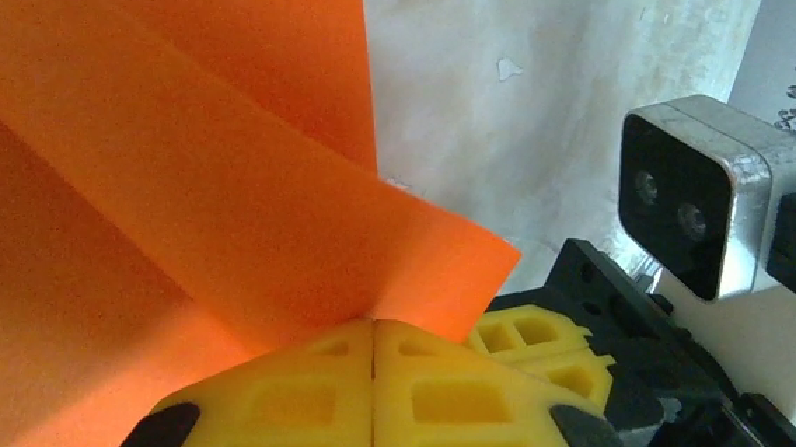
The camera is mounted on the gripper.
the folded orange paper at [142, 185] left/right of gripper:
Left
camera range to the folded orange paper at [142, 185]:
7.8 centimetres
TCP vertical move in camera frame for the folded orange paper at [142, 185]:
Up
